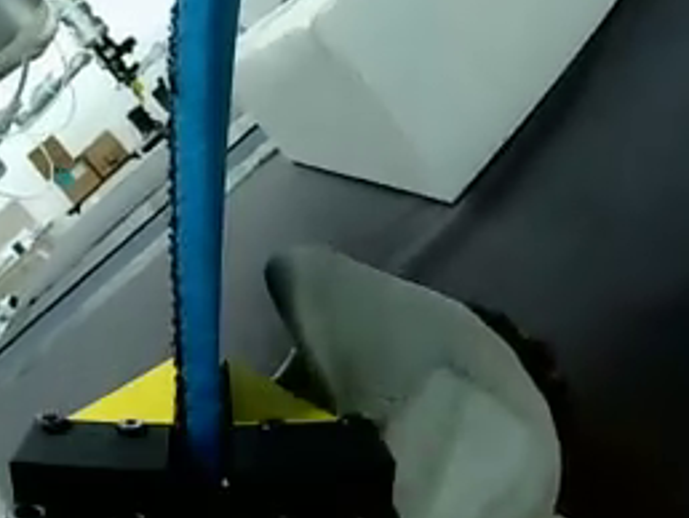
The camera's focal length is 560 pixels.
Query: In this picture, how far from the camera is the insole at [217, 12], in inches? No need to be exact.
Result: 3 in
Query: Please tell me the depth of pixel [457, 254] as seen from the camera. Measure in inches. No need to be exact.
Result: 12 in
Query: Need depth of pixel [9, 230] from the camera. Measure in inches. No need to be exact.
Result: 156 in
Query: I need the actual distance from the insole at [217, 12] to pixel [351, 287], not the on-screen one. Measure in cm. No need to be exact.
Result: 8 cm
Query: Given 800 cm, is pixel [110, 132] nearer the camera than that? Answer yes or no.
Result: Yes
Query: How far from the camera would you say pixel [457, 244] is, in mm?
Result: 309 mm
